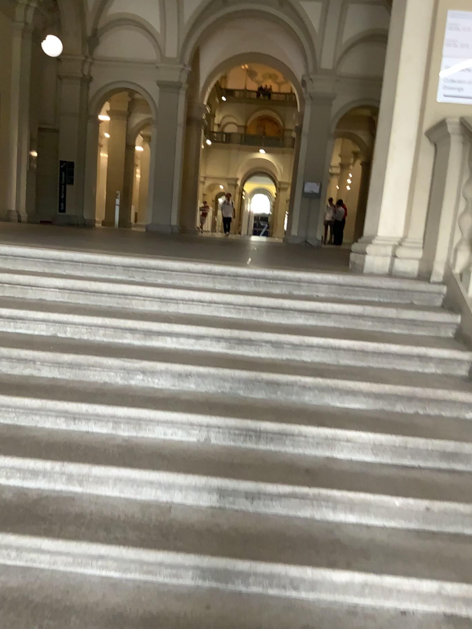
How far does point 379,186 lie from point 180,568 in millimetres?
3195

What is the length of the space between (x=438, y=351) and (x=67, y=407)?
1.96 meters

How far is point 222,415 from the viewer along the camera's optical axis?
8.54 ft

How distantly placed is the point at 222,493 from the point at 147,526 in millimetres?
333

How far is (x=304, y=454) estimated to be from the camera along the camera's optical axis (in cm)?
242

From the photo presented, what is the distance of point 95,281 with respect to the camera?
134 inches

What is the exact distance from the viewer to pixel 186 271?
3.48 meters

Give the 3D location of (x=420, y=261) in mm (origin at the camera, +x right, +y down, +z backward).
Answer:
(1292, -373, -3862)

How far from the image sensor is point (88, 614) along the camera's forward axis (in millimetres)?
1765

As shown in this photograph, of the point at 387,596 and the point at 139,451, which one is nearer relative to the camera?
the point at 387,596

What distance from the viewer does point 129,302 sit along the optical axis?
3265mm

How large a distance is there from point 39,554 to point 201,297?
175 cm

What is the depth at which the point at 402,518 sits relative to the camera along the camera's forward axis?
2.19 meters

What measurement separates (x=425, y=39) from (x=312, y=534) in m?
3.51

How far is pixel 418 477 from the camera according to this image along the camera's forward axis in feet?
7.65

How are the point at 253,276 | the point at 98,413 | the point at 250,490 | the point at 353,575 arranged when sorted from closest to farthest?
the point at 353,575
the point at 250,490
the point at 98,413
the point at 253,276

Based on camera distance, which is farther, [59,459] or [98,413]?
[98,413]

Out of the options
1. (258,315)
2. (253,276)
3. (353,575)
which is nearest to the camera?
(353,575)

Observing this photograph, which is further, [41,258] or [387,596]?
[41,258]

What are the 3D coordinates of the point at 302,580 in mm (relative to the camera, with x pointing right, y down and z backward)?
(225, 907, -1884)

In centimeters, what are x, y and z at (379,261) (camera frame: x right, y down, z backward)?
(105, -39, -404)

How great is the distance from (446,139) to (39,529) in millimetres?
3183

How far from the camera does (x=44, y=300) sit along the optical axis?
3.22m
